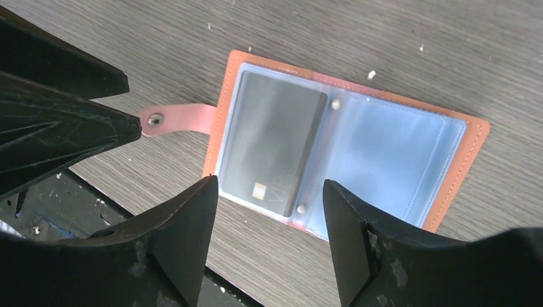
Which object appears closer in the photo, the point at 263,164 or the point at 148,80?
the point at 263,164

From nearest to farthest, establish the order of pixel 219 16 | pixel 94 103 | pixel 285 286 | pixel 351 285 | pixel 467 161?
pixel 351 285, pixel 94 103, pixel 467 161, pixel 219 16, pixel 285 286

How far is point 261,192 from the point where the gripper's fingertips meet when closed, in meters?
0.046

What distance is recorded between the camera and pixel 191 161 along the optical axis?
0.714 ft

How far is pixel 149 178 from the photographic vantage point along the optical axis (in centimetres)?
23.5

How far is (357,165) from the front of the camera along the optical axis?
0.566 ft

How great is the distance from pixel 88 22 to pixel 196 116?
127mm

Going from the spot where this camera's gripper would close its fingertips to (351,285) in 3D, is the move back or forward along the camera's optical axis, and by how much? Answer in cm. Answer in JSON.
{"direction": "back", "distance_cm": 5.0}

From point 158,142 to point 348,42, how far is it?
16.1 centimetres

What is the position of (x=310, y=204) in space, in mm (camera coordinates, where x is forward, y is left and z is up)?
(185, -25, -34)

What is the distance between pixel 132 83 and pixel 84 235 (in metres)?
0.164

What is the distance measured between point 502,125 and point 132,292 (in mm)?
186

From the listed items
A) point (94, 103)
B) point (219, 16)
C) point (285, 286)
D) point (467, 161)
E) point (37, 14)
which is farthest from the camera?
point (37, 14)

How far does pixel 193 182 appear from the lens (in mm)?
221

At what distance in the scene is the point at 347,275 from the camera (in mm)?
105

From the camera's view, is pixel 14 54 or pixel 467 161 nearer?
pixel 14 54

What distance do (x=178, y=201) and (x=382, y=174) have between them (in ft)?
0.398

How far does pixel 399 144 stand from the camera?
0.533 feet

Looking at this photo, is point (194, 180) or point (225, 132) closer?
point (225, 132)

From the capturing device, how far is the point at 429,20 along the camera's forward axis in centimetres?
15.1

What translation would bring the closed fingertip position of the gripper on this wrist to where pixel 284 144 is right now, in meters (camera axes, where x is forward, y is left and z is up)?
(0.038, -0.011, 0.024)

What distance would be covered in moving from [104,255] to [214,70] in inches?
6.48

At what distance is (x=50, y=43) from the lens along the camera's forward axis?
0.432ft

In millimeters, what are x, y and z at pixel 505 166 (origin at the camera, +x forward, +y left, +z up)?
(152, -129, -7)

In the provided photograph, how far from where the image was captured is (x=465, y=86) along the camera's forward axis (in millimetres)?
151

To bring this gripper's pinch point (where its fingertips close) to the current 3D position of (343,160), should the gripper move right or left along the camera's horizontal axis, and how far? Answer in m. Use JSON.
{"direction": "right", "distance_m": 0.047}

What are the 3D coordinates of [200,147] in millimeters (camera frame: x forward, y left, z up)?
(212, 56, 5)
